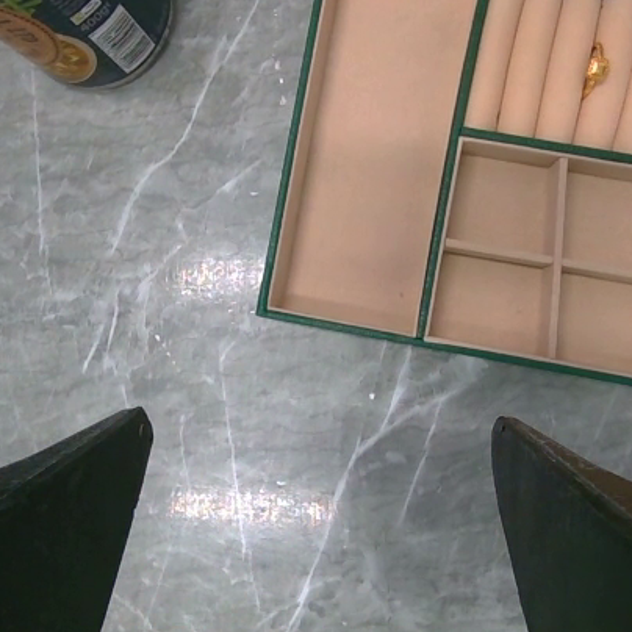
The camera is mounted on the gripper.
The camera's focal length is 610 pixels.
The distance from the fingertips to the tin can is 19 cm.
